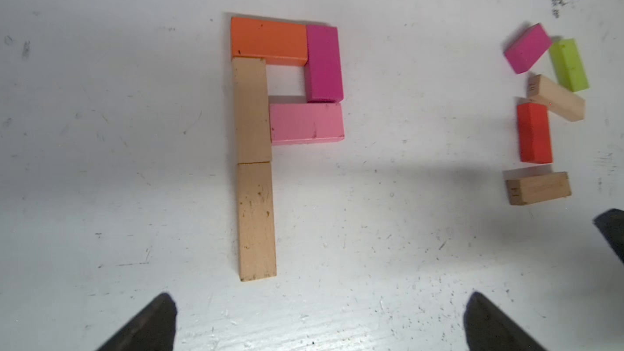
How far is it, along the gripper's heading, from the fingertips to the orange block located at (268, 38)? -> To be level with the orange block located at (268, 38), the gripper must still advance 17.8 cm.
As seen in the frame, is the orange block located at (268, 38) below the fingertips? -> No.
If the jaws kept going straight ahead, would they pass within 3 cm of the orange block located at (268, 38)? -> No.
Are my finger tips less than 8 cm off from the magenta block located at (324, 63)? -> No.
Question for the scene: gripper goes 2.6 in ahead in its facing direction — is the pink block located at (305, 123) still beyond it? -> Yes.
